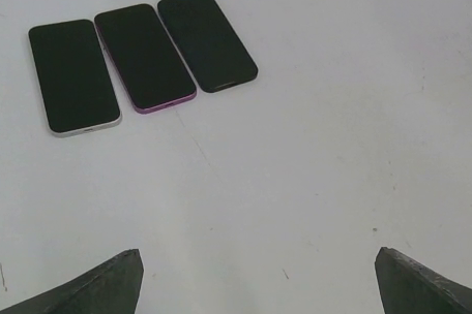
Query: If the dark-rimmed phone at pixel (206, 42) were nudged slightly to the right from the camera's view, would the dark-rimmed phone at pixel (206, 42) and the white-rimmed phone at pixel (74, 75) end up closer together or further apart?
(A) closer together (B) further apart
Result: (B)
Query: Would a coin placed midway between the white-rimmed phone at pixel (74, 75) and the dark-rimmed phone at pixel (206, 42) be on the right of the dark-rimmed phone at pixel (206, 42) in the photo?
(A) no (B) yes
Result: (A)
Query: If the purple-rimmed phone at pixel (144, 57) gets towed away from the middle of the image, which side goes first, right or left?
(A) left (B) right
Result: (A)
